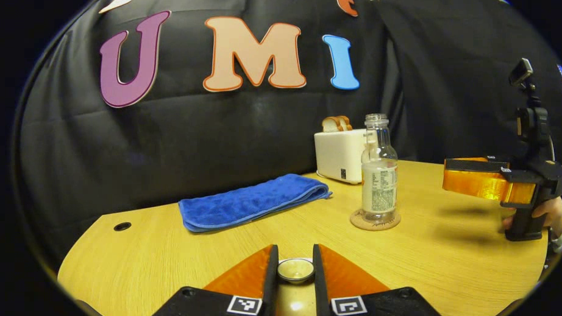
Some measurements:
| distance camera to the teacup lid at 295,270 | 11.3 cm |
| excess range of the spot at pixel 423,270 relative to the spot at pixel 247,279 | 4.4 cm |
| distance camera to the spot at pixel 430,220 | 23.9 cm |
